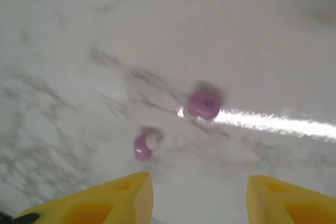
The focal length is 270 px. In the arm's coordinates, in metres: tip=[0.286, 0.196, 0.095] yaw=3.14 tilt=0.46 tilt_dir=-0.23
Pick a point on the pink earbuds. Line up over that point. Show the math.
Pink earbuds: at (203, 104)
Going straight down, the gripper lands at: (261, 96)
Error right in the image ≈ -0.033 m
Error up in the image ≈ -0.006 m
Image right, in the arm's axes = (cos(yaw), sin(yaw)) = (cos(3.14), sin(3.14)) = (-1.000, 0.002)
Image up, in the arm's axes = (-sin(yaw), cos(yaw)) = (-0.002, -1.000)
Move = error right * image right + error up * image up = -0.033 * (-1.000, 0.002) + (-0.006) * (-0.002, -1.000) = (0.033, 0.006) m
New position = tip + move = (0.286, 0.196) + (0.033, 0.006) = (0.319, 0.202) m
Distance to move = sqrt(0.033^2 + 0.006^2) = 0.034 m
Lined up before moving (within 0.02 m)? 0.034 >= 0.02, so no
